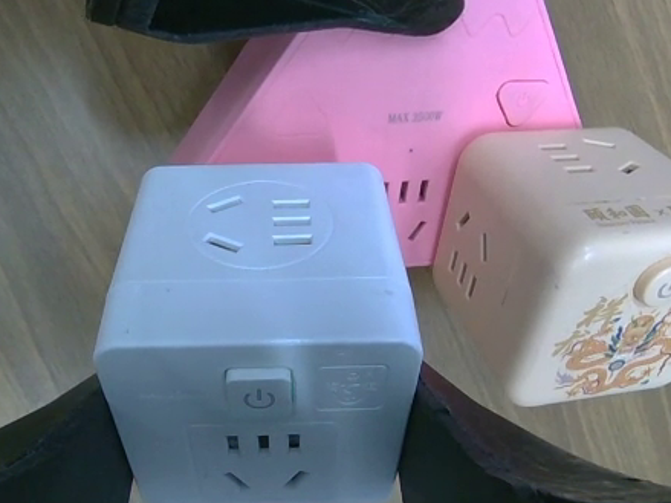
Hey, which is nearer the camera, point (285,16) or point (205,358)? Point (205,358).
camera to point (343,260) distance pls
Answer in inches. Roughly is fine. Its depth is about 5 in.
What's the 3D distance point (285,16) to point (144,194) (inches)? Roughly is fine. I get 2 in.
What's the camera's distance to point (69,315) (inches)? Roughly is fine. About 8 in from the camera.
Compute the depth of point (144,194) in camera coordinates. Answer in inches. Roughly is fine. 5 in from the camera.
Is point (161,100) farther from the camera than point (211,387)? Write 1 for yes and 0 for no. 1
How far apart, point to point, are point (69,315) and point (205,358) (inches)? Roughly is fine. approx 5 in
